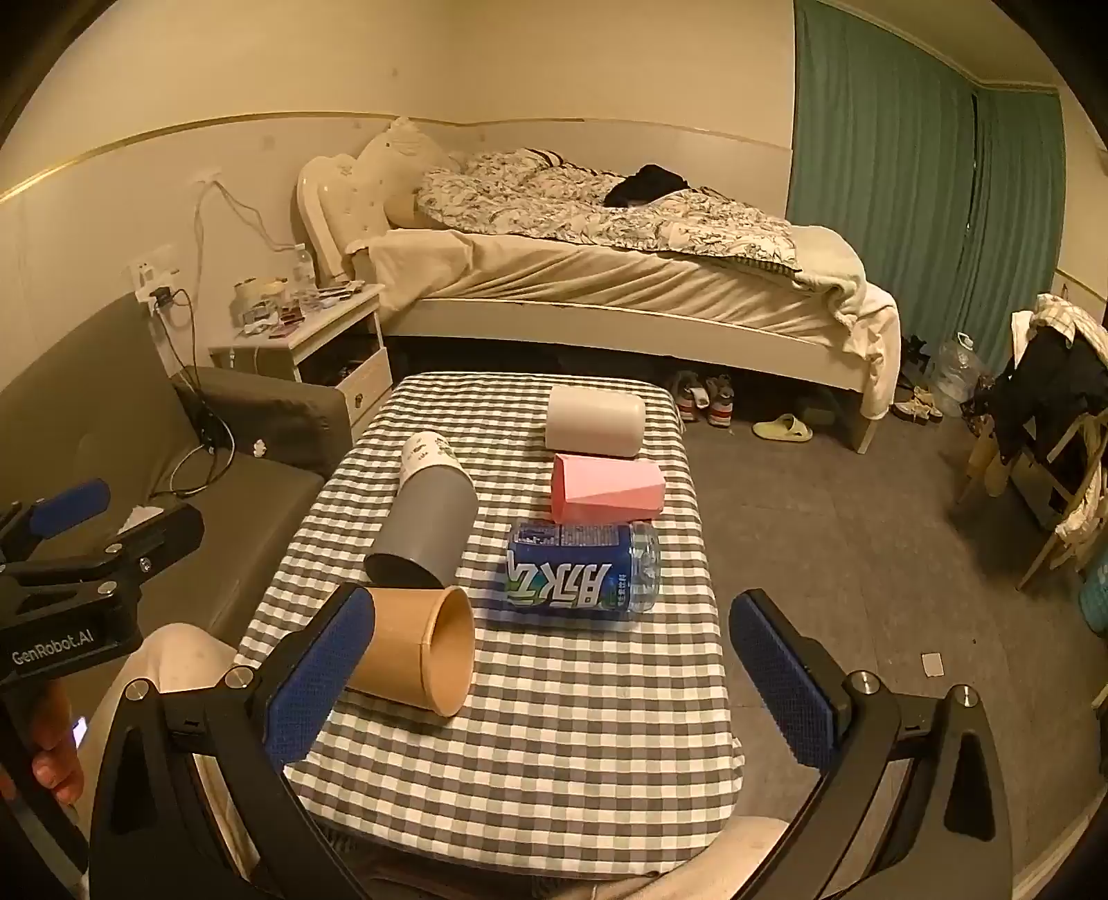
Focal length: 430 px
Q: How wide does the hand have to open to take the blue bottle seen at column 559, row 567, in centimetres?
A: ~6.2 cm
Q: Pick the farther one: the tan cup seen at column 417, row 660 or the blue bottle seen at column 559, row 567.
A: the blue bottle
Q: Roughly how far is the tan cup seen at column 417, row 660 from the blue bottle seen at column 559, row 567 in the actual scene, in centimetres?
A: ~11.7 cm
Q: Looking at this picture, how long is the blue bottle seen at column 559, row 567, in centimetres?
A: ~10.7 cm
